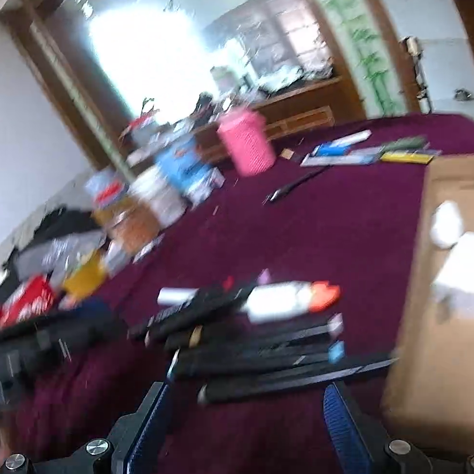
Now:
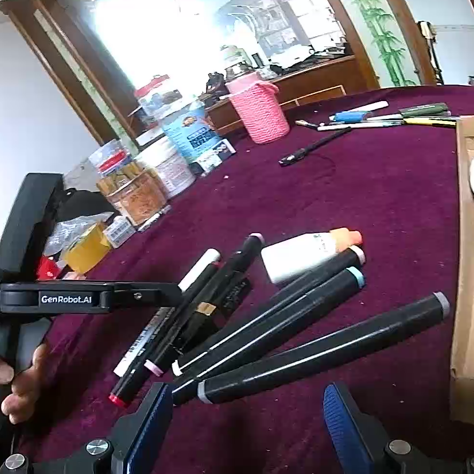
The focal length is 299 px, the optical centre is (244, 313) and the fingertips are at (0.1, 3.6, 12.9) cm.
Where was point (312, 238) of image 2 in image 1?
[287, 286]
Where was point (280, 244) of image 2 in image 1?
[259, 289]
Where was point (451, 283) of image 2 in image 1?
[404, 328]
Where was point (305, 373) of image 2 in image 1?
[283, 397]
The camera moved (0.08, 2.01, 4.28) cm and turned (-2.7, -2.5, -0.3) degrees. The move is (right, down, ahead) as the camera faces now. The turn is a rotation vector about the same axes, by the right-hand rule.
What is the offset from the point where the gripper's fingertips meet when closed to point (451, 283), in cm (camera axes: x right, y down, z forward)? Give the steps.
In image 1: (404, 328)
Lens distortion: too large to triangulate
Estimated depth ~ 14.6 cm
Right of the camera ~ 12.3 cm
Down from the camera ~ -1.8 cm
Offset = (right, down, depth) - fingertips = (12.3, -1.8, 14.6) - (0.1, 3.6, 12.9) = (12.2, -5.4, 1.7) cm
Would closing now pinch that exact spot? no
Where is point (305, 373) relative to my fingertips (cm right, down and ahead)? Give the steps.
In image 1: (283, 397)
Lens distortion: too large to triangulate
Estimated depth ~ 14.5 cm
Right of the camera ~ 3.1 cm
Down from the camera ~ 3.0 cm
Offset = (right, down, depth) - fingertips = (3.1, 3.0, 14.5) - (0.1, 3.6, 12.9) = (3.0, -0.6, 1.6) cm
Would closing now pinch that exact spot? no
